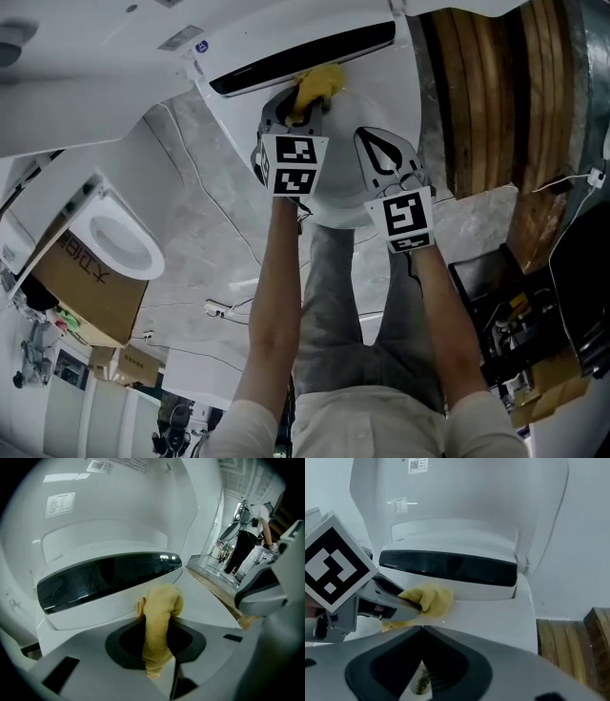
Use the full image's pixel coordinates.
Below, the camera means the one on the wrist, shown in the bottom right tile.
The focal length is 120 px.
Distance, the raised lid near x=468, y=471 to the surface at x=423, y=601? 26.2 centimeters
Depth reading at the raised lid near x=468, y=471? 19.4 centimeters
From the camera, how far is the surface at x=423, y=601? 19.0 centimeters
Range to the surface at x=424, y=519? 25.1 centimeters
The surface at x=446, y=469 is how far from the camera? 19.5 centimeters
